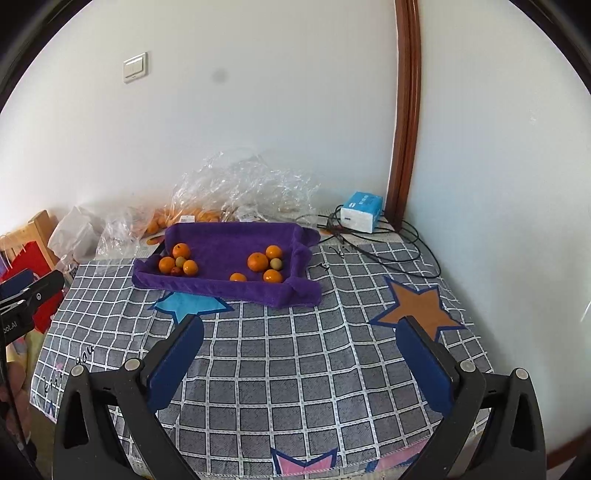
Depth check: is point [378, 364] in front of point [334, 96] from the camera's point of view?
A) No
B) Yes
B
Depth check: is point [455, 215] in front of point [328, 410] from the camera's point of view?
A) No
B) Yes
A
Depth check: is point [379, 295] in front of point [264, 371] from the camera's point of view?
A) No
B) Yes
A
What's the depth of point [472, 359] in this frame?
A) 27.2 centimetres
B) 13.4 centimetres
A
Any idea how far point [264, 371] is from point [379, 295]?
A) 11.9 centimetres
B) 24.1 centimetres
B
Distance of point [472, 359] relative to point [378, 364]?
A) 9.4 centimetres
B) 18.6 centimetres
B
